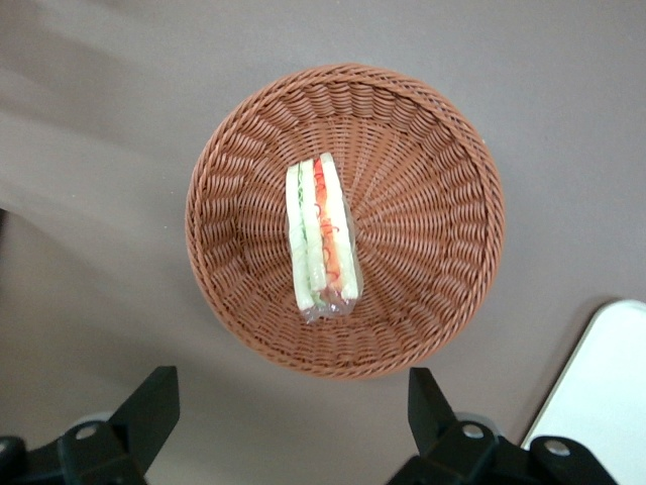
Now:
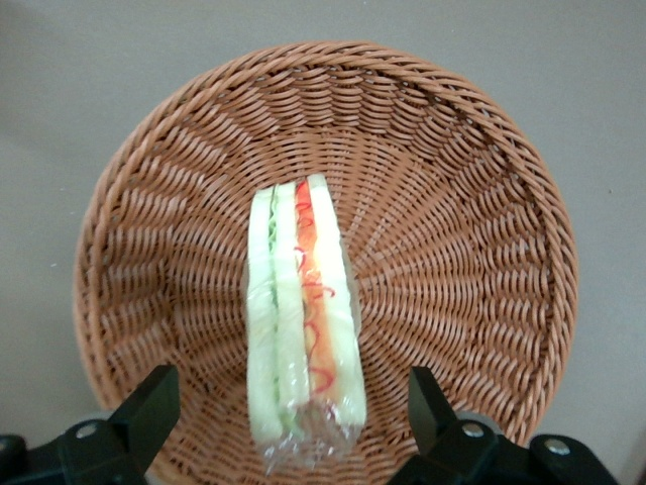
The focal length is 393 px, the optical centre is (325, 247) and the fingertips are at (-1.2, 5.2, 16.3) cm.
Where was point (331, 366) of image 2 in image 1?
[337, 269]
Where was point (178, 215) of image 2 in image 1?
[239, 188]
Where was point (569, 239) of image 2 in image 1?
[496, 182]
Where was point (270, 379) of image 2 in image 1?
[305, 278]
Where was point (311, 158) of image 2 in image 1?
[322, 140]
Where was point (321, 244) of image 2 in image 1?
[330, 200]
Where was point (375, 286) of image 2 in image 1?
[372, 223]
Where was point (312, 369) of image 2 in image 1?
[327, 272]
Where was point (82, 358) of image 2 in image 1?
[196, 279]
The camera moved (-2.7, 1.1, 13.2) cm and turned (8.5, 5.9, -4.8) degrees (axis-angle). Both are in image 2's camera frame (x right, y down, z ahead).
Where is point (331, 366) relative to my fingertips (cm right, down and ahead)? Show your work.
Same point in image 1: (337, 269)
Lens distortion: small
Without the rotation = (337, 269) rotated by (-8.5, -5.9, 4.8) degrees = (292, 328)
Disparity in x = 292 - 331 = -39 px
Pixels from centre = 292 - 325 = -33 px
Depth = (focal length · move right - pixels from centre · move ahead) / disparity = (393 · (-2.7) - (-33) · 13.2) / (-39) = (-1061.1 - (-435.6)) / (-39) = -625.5 / (-39) = 16.0 cm
Right of the camera = (x - centre x) · depth / focal length = (331 - 325) · 16.0 / 393 = 0.2 cm
Down from the camera = (y - centre y) · depth / focal length = (366 - 247) · 16.0 / 393 = 4.8 cm
Offset = (right, down, depth) - fingertips = (0.2, 4.8, 16.0) - (-1.2, 5.2, 16.3) = (1.4, -0.4, -0.3) cm
Between the fingers? yes
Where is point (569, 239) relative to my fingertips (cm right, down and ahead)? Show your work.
Same point in image 1: (496, 182)
Lens distortion: small
Without the rotation = (496, 182) rotated by (-8.5, -5.9, 4.8) degrees = (450, 254)
Disparity in x = 450 - 569 = -119 px
Pixels from centre = 450 - 325 = 125 px
Depth = (focal length · move right - pixels from centre · move ahead) / disparity = (393 · (-2.7) - 125 · 13.2) / (-119) = (-1061.1 - 1650) / (-119) = -2711.1 / (-119) = 22.8 cm
Right of the camera = (x - centre x) · depth / focal length = (569 - 325) · 22.8 / 393 = 14.2 cm
Down from the camera = (y - centre y) · depth / focal length = (239 - 247) · 22.8 / 393 = -0.5 cm
Offset = (right, down, depth) - fingertips = (14.2, -0.5, 22.8) - (-1.2, 5.2, 16.3) = (15.4, -5.7, 6.5) cm
Between the fingers? no
